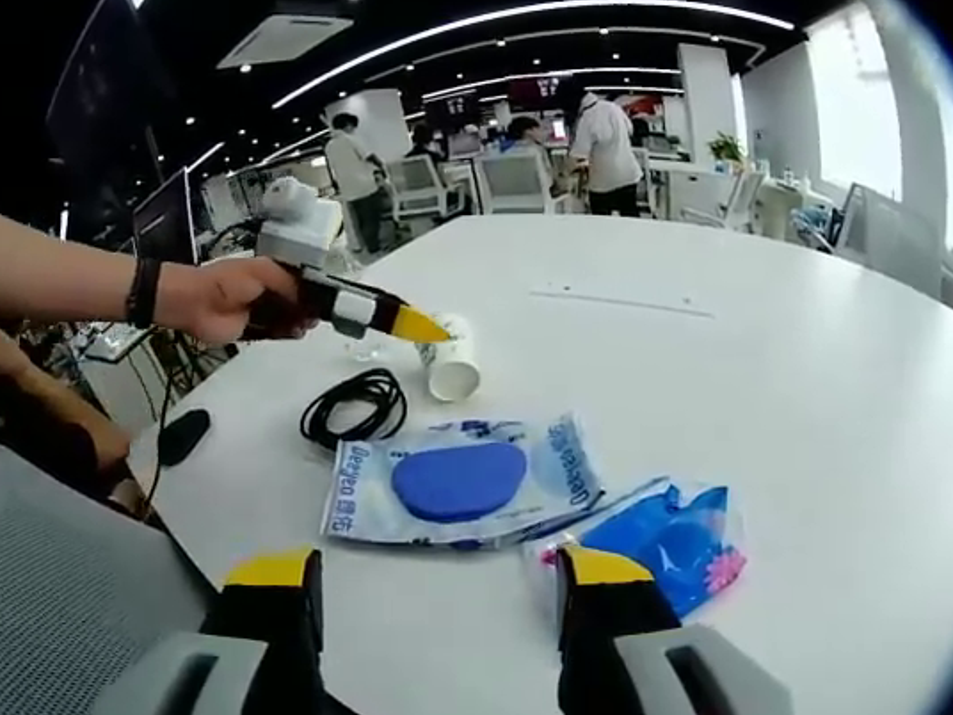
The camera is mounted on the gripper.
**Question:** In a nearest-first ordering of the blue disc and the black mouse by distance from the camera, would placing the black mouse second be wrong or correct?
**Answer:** correct

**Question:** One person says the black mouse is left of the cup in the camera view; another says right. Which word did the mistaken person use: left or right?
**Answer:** right

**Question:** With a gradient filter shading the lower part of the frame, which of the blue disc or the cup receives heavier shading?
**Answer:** the blue disc

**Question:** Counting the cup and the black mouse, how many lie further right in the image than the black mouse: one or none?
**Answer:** one

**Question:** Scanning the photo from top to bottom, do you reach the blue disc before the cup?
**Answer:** no

